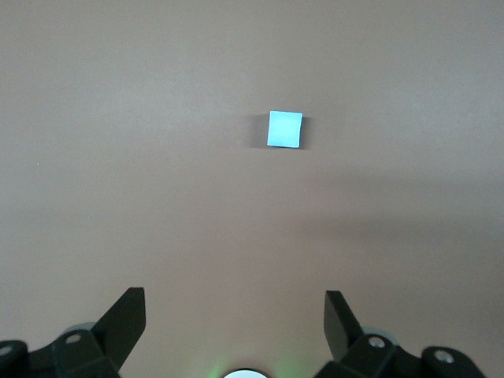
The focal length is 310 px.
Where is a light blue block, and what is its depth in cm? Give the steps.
Location: (284, 131)
Endpoints: (283, 147), (286, 112)
Span in the image = √((286 - 283)² + (147 - 112)²) = 35 px
True span ≈ 6.1 cm
Distance = focal length × true span / span in the image = 310 × 6.1 / 35 = 54.0 cm
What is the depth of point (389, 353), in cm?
9.9
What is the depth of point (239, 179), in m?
0.627
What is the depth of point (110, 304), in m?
0.693
